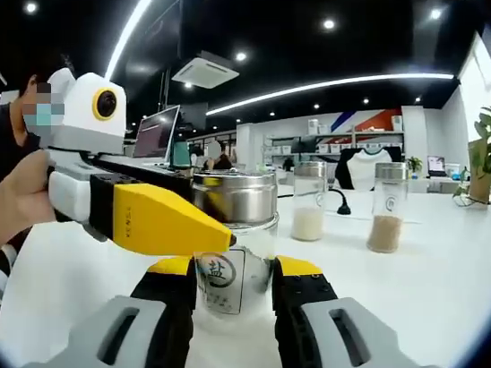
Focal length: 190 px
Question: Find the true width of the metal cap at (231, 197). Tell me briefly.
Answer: Just about 2.3 centimeters.

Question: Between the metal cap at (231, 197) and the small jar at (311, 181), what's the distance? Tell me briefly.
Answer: Straight line: 20.8 centimeters.

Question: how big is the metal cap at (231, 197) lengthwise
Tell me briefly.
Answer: Roughly 4.1 centimeters at its longest.

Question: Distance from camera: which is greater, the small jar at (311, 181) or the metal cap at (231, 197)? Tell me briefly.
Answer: Probably the small jar.

